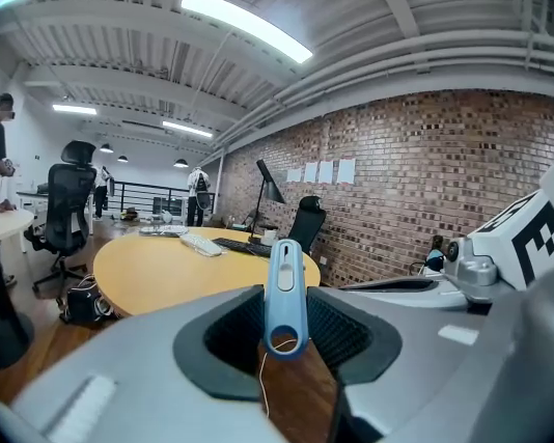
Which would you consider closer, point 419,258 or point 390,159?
point 419,258

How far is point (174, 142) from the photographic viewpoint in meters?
4.29

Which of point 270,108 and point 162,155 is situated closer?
point 270,108

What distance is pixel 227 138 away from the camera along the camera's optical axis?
13.325ft

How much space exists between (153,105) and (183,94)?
4.930ft

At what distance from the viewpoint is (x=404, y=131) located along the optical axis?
1.16 metres

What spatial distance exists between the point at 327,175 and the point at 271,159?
56.02 inches

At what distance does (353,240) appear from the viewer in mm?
1633

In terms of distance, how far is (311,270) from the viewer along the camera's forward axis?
684 mm

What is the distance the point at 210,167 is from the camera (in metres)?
5.38

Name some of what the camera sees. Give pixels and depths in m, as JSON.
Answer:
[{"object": "blue utility knife", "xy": [286, 274], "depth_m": 0.118}]

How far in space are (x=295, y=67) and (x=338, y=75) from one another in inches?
27.27

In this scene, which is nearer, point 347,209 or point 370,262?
point 370,262

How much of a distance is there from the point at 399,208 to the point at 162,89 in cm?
406.4

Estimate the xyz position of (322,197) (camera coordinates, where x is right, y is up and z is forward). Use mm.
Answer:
(592, 312, 1983)

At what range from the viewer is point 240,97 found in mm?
2618

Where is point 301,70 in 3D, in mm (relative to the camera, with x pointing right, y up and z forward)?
(338, 2227, 1700)

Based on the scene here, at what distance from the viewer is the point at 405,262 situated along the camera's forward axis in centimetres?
119.8
